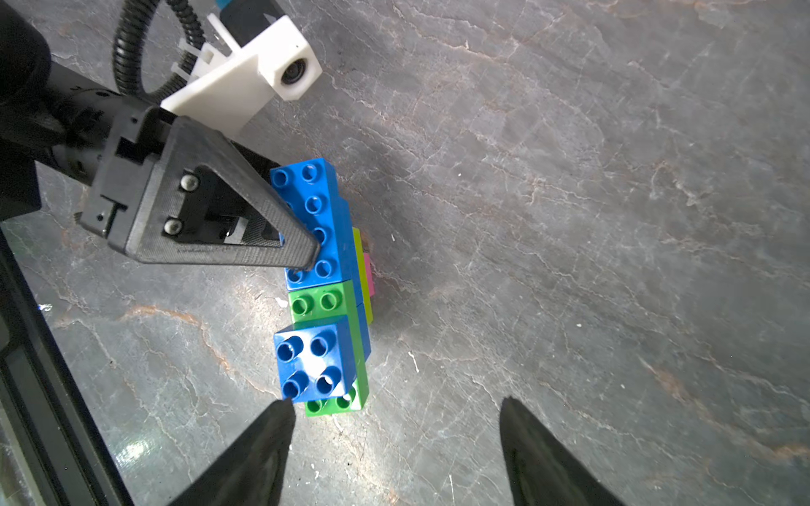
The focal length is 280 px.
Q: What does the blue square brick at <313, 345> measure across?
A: Approx. 3.6 centimeters
